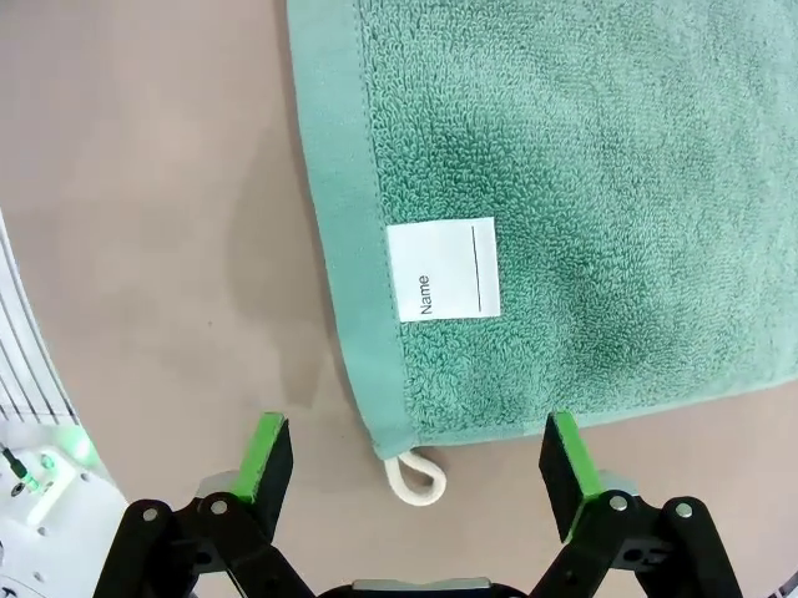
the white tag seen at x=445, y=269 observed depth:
0.13 m
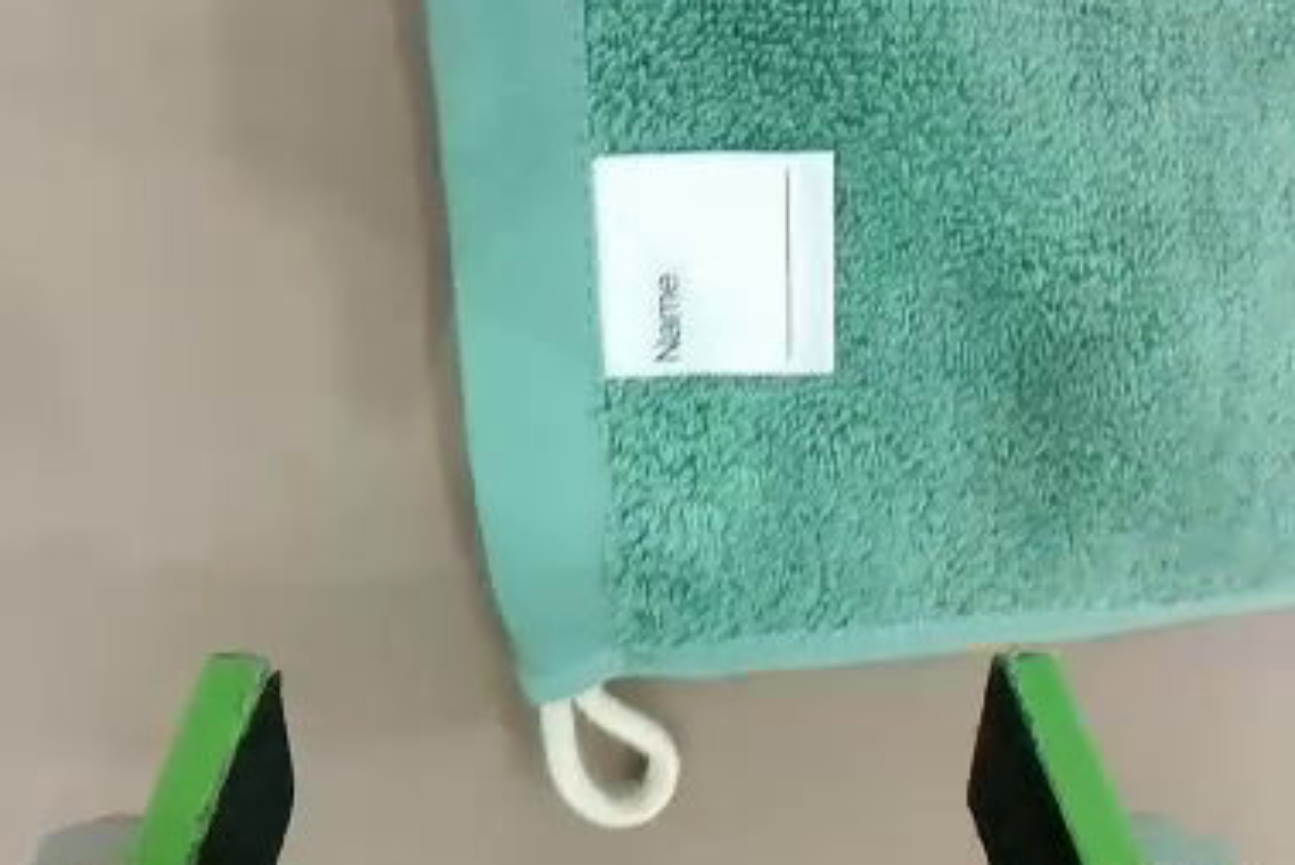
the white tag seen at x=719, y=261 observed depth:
0.16 m
